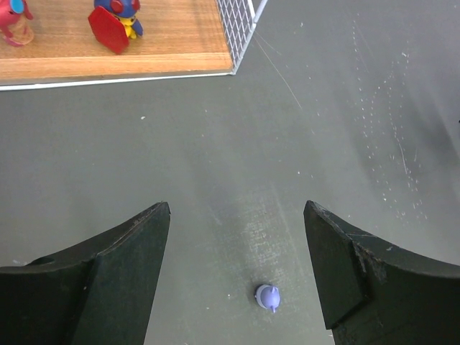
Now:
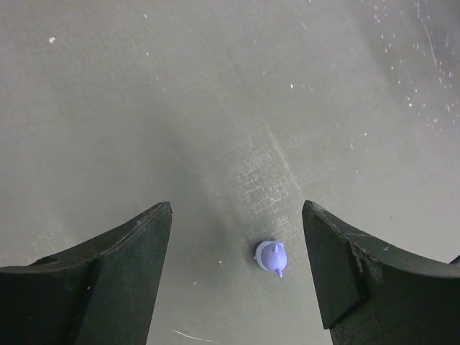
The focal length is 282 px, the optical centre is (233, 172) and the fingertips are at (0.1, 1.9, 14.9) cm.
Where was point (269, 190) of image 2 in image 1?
[272, 246]
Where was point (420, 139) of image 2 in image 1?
[391, 226]
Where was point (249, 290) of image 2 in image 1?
[247, 321]
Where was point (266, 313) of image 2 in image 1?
[257, 343]
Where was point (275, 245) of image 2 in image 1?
[272, 287]
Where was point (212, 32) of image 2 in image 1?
[248, 127]
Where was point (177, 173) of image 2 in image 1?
[208, 222]
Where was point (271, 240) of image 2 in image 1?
[269, 285]
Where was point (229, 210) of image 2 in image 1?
[241, 257]
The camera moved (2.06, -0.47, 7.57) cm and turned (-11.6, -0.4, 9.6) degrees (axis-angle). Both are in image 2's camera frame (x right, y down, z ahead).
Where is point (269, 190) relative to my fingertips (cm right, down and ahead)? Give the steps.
Same point in image 1: (272, 246)
Lens distortion: small
Without the rotation = (272, 246) rotated by (11.6, 0.4, -9.6) degrees = (280, 180)
Disparity in x = 280 − 269 = 11 px
Pixels from centre = 280 − 233 = 47 px
Depth = (focal length × move right − pixels from centre × move ahead) ÷ disparity = (282 × 2.06 − 47 × 7.57) ÷ 11 = (580.92 − 355.79) ÷ 11 = 225.13 ÷ 11 = 20.5 cm
Right of the camera = (x − centre x) × depth ÷ focal length = (269 − 233) × 20.5 ÷ 282 = 2.6 cm
Down from the camera = (y − centre y) × depth ÷ focal length = (190 − 172) × 20.5 ÷ 282 = 1.3 cm
From the fingertips = (right, down, depth) − fingertips = (2.6, 1.3, 20.5) − (0.1, 1.9, 14.9) = (2.5, -0.6, 5.6) cm
Is that point where the fingertips would close? no
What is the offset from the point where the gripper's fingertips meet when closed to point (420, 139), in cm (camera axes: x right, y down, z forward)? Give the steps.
Same point in image 1: (391, 226)
Lens distortion: small
Without the rotation = (391, 226) rotated by (11.6, 0.4, -9.6) degrees = (394, 142)
Disparity in x = 394 − 420 = -26 px
Pixels from centre = 394 − 233 = 161 px
Depth = (focal length × move right − pixels from centre × move ahead) ÷ disparity = (282 × 2.06 − 161 × 7.57) ÷ (-26) = (580.92 − 1218.77) ÷ (-26) = -637.85 ÷ (-26) = 24.5 cm
Right of the camera ≈ 16.5 cm
Down from the camera ≈ -2.9 cm
From the fingertips = (right, down, depth) − fingertips = (16.5, -2.9, 24.5) − (0.1, 1.9, 14.9) = (16.4, -4.8, 9.6) cm
Is that point where the fingertips would close? no
